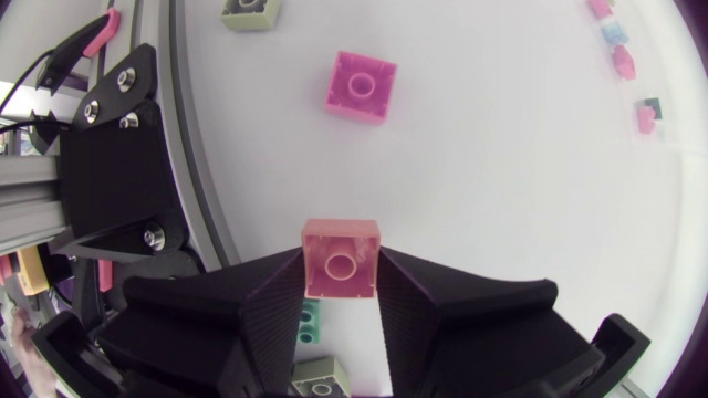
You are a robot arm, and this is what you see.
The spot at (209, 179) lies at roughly 0.138 m from the camera.
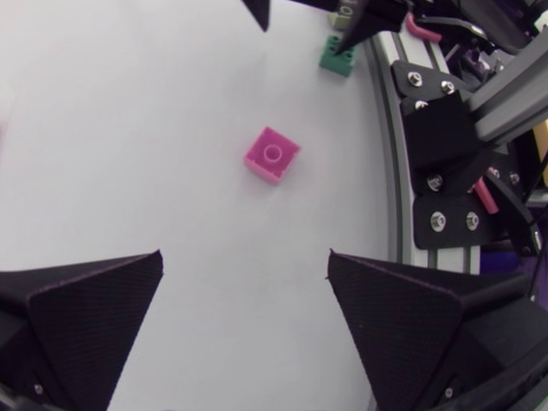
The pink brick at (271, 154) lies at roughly 0.202 m from the camera.
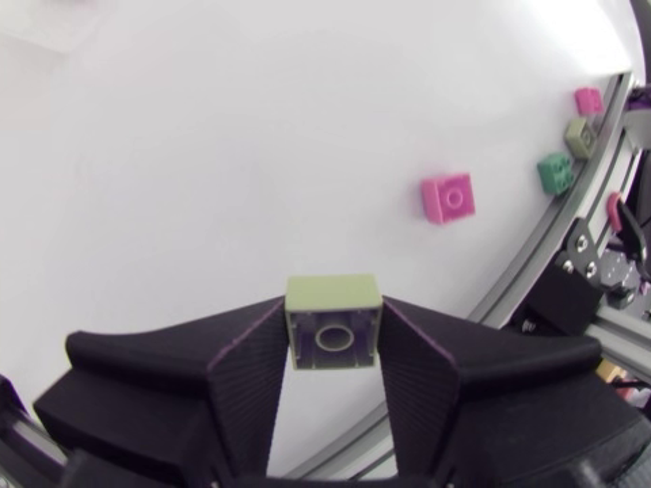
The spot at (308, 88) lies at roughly 0.186 m from the camera.
